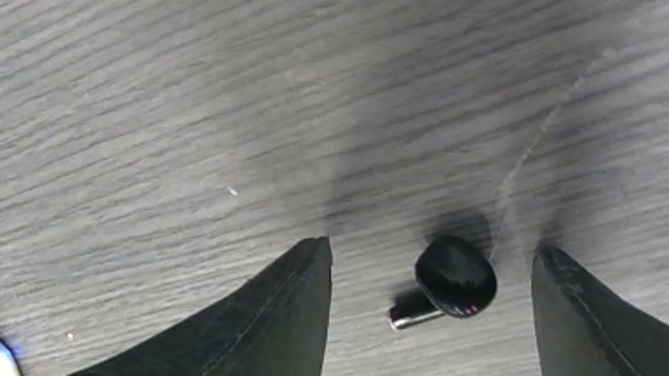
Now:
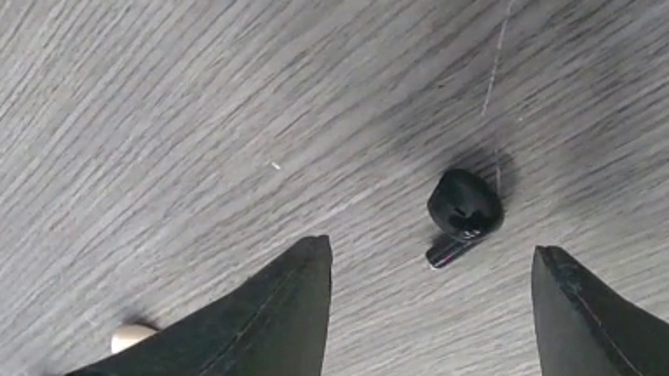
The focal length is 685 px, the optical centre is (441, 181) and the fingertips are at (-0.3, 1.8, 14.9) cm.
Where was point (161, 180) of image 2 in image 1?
[65, 176]
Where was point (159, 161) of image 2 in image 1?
[70, 154]
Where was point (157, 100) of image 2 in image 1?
[92, 86]
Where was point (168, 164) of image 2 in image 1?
[82, 161]
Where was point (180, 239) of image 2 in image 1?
[69, 245]
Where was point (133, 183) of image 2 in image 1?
[21, 172]
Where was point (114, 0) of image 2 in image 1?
out of view
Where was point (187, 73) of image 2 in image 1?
[146, 67]
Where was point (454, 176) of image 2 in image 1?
[449, 242]
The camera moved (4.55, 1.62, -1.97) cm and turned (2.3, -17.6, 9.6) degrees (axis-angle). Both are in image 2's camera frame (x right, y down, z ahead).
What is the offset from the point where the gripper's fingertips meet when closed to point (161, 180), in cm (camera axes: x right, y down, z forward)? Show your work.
Match in image 1: (65, 176)
Lens distortion: small
With the camera's turn undone = (65, 176) rotated by (-2.3, 17.6, -9.6) degrees = (311, 242)
Shift in x = 311 − 161 = 150 px
Pixels from centre = 311 − 441 = -130 px
Depth = (focal length × move right − pixels from centre × move ahead) / shift = (685 × 4.55 − (-130) × (-1.97)) / 150 = (3116.75 − 256.1) / 150 = 2860.65 / 150 = 19.1 cm
Right of the camera = (x − centre x) × depth / focal length = (161 − 441) × 19.1 / 685 = -7.8 cm
Down from the camera = (y − centre y) × depth / focal length = (180 − 181) × 19.1 / 685 = 0.0 cm
From the fingertips = (right, down, depth) − fingertips = (-7.8, 0.0, 19.1) − (-0.3, 1.8, 14.9) = (-7.5, -1.8, 4.2) cm
If I closed now, would that point be between the fingertips? no
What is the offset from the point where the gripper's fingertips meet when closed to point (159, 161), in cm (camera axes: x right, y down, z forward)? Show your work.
Match in image 1: (70, 154)
Lens distortion: small
With the camera's turn undone = (70, 154) rotated by (-2.3, 17.6, -9.6) degrees = (312, 222)
Shift in x = 312 − 159 = 153 px
Pixels from centre = 312 − 441 = -129 px
Depth = (focal length × move right − pixels from centre × move ahead) / shift = (685 × 4.55 − (-129) × (-1.97)) / 153 = (3116.75 − 254.13) / 153 = 2862.62 / 153 = 18.7 cm
Right of the camera = (x − centre x) × depth / focal length = (159 − 441) × 18.7 / 685 = -7.7 cm
Down from the camera = (y − centre y) × depth / focal length = (161 − 181) × 18.7 / 685 = -0.5 cm
From the fingertips = (right, down, depth) − fingertips = (-7.7, -0.5, 18.7) − (-0.3, 1.8, 14.9) = (-7.4, -2.3, 3.8) cm
If I closed now, would that point be between the fingertips? no
